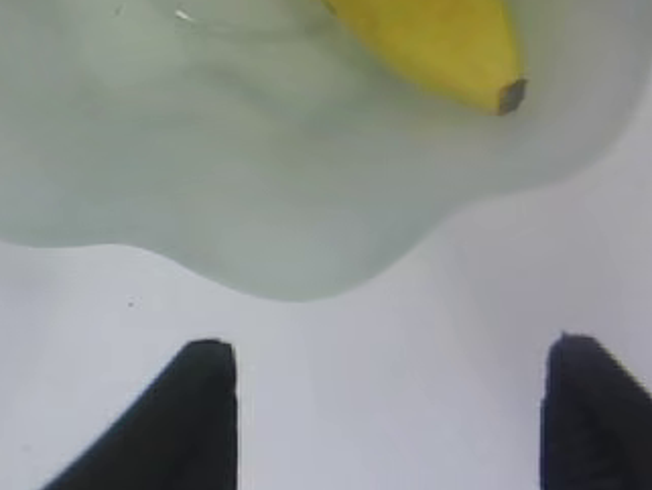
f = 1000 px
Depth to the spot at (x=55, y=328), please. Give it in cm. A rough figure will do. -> Roughly 28 cm.
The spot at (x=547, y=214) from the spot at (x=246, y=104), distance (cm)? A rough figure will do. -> That's roughly 9 cm.
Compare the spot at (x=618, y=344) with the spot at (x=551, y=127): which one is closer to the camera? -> The spot at (x=551, y=127), I think.
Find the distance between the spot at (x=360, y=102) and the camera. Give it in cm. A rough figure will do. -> I'd say 27 cm.
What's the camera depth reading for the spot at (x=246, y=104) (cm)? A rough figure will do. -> I'd estimate 27 cm.
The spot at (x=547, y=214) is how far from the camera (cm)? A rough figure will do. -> Roughly 27 cm from the viewpoint.
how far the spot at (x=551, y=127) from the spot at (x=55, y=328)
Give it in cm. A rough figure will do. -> It's about 14 cm.
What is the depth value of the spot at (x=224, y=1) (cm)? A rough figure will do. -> About 27 cm from the camera.
